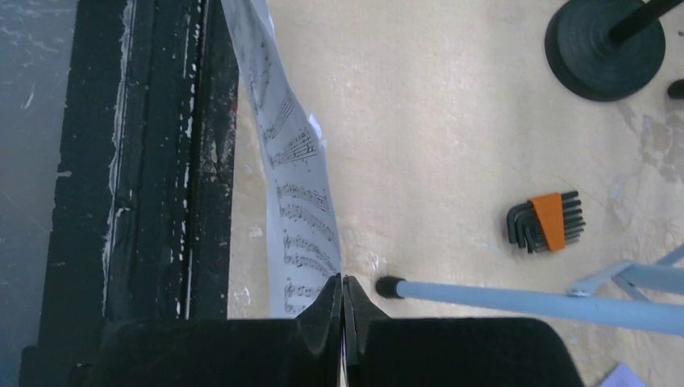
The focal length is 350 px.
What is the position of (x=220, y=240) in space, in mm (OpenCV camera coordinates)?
(-114, 38, 313)

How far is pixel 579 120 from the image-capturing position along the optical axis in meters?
0.333

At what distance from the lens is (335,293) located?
0.374 feet

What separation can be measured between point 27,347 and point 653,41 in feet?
2.018

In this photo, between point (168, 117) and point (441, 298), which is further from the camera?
point (168, 117)

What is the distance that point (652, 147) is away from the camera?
1.091ft

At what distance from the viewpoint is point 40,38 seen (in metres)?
0.314

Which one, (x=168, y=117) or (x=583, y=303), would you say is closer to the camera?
(x=583, y=303)

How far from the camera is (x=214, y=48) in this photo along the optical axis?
33.2 cm

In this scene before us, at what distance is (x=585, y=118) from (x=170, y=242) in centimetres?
40.1

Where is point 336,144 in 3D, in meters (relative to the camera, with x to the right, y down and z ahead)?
(-0.011, -0.049, 0.322)

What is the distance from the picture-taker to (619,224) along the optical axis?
12.72 inches

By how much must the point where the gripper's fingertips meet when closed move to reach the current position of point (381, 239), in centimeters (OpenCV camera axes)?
(3.2, 0.2, 16.8)

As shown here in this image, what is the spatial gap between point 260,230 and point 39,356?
206mm

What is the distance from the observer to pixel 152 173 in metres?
0.309

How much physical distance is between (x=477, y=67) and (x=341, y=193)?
17.9 centimetres

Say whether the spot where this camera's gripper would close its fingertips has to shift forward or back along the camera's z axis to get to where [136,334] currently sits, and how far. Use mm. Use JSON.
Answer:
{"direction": "back", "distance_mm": 113}

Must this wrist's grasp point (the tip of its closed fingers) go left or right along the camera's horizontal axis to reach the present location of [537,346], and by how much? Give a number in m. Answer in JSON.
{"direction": "right", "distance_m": 0.020}

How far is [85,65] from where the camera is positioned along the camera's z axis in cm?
31.3

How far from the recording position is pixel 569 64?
12.69 inches

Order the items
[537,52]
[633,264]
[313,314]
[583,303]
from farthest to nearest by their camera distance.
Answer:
[537,52], [633,264], [583,303], [313,314]

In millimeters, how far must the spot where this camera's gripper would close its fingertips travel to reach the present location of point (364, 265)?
167

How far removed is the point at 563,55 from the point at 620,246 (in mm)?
186

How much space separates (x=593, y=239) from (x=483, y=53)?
202 millimetres

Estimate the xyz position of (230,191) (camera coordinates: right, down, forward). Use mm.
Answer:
(-111, -6, 328)

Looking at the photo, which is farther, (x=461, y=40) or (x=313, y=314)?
(x=461, y=40)

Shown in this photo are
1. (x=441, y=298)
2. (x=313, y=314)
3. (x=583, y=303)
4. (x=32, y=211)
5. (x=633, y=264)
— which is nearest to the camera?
(x=313, y=314)
